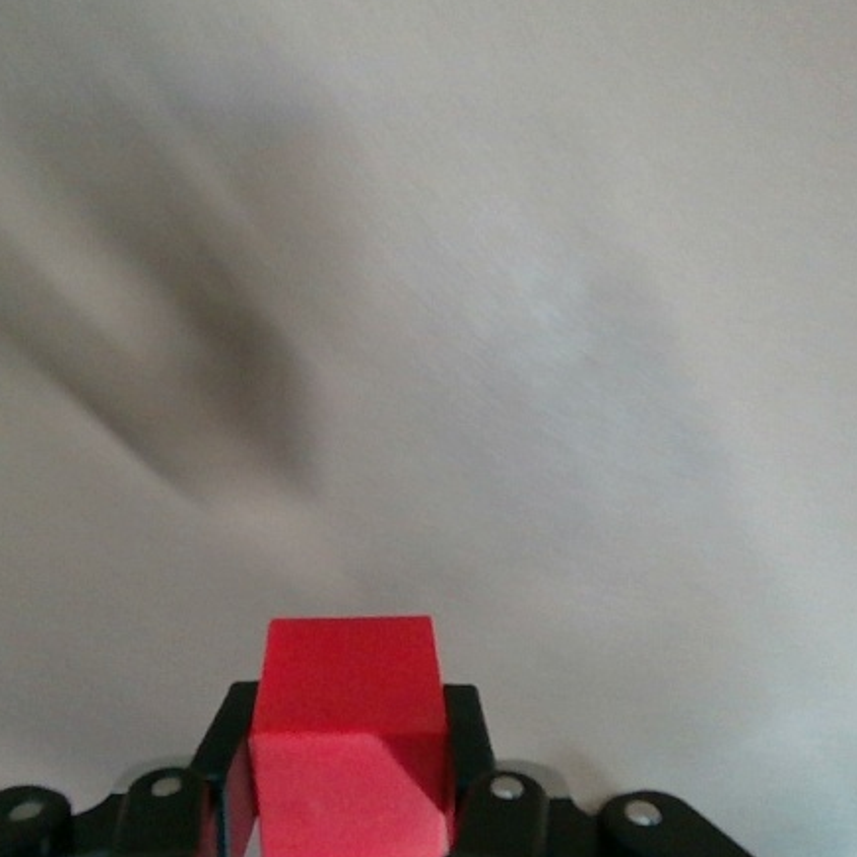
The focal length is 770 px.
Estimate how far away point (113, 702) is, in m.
0.255
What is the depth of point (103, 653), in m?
0.242
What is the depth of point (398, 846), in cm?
14.5
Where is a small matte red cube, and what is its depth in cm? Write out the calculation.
Location: (349, 727)
Opposite edges: (251, 743), (446, 740)
Size in pixels = √((446 − 251)² + (743 − 740)²) = 195 px
True size ≈ 3.5 cm
Depth = focal length × true size ÷ size in pixels = 770 × 3.5 ÷ 195 = 13.8 cm
